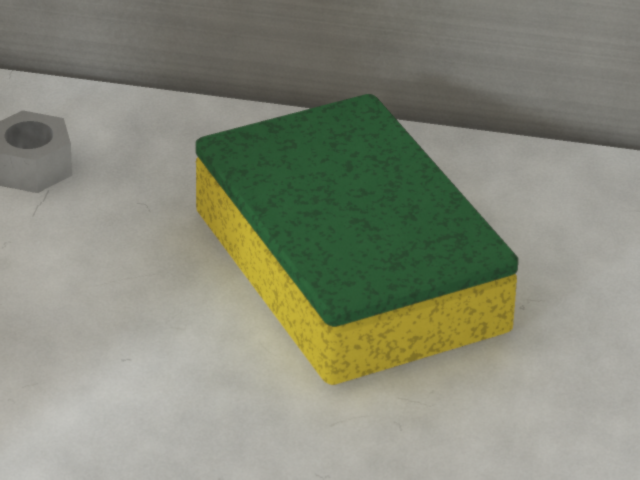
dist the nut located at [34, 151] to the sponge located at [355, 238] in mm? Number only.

125

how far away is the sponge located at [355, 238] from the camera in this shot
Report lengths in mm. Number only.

809

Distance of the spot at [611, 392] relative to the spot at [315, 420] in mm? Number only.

91

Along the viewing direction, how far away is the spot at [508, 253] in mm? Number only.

804

